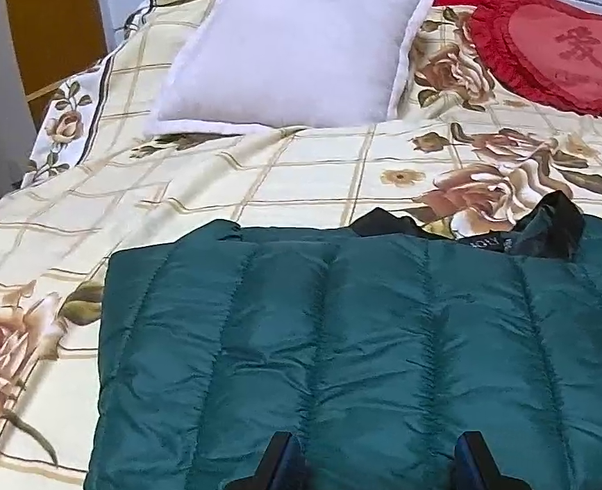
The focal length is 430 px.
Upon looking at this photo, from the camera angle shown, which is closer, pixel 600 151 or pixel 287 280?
pixel 287 280

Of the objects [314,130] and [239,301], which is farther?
[314,130]

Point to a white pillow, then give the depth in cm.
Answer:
(296, 55), 61.4 cm

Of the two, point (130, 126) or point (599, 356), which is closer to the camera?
point (599, 356)

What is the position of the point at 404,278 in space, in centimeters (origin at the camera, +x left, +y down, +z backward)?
(-4.9, 1.6, -20.0)

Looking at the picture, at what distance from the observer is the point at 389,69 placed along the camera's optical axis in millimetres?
633

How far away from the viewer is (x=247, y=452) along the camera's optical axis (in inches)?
5.86

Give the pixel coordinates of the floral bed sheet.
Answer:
(32,395)

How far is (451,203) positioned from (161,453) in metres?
0.31

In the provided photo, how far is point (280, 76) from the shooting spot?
24.17 inches

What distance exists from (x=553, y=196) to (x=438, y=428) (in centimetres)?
23.8

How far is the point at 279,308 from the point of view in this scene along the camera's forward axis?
0.641 feet

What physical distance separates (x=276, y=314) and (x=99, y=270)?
0.23 metres

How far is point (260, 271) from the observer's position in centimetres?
22.1

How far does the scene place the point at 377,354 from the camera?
6.58 inches

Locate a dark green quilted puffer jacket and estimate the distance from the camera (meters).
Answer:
(435,368), 0.157 meters

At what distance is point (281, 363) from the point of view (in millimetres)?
174

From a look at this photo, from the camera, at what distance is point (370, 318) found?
0.18 m

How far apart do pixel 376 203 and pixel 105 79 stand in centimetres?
66.1

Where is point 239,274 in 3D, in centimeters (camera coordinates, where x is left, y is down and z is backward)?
(3.2, 1.5, -22.2)
